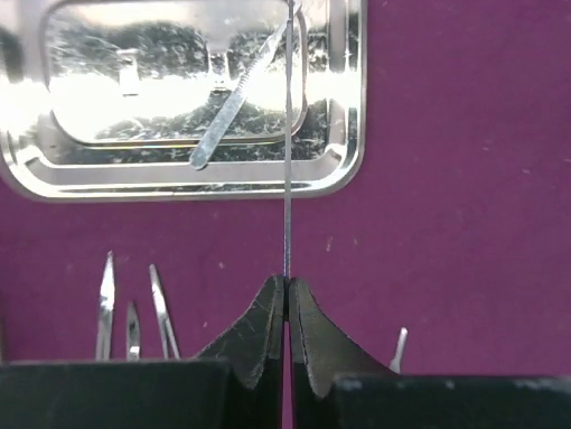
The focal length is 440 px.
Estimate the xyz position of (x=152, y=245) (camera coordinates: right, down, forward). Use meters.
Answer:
(-0.095, 0.023, 0.315)

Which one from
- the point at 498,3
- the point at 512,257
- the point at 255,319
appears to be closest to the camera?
the point at 255,319

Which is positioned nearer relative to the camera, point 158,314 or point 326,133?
point 326,133

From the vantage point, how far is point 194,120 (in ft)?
0.965

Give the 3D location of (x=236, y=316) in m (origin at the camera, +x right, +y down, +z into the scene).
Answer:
(-0.036, 0.076, 0.325)

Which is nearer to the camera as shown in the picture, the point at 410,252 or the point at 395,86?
the point at 395,86

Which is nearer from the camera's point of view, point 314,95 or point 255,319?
point 255,319

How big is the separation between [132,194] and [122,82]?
0.073m

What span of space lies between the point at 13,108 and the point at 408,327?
1.030 ft

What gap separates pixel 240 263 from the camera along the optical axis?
0.316 metres

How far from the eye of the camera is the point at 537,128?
0.944 ft

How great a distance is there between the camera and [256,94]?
0.948 ft

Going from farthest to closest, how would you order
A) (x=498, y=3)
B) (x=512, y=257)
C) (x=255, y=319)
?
(x=512, y=257), (x=498, y=3), (x=255, y=319)

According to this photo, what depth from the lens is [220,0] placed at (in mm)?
277

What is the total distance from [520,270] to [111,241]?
0.293 m

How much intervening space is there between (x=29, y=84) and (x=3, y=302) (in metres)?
0.163

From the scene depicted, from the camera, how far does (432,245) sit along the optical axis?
30.8cm

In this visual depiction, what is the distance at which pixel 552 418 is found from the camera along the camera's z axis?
3.1cm

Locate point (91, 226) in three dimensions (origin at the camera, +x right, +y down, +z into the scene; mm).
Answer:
(-138, 9, 313)

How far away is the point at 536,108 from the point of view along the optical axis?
285 millimetres

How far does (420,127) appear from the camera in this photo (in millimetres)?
290

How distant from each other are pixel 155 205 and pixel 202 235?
3.8 cm

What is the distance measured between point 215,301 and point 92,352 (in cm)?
10.8
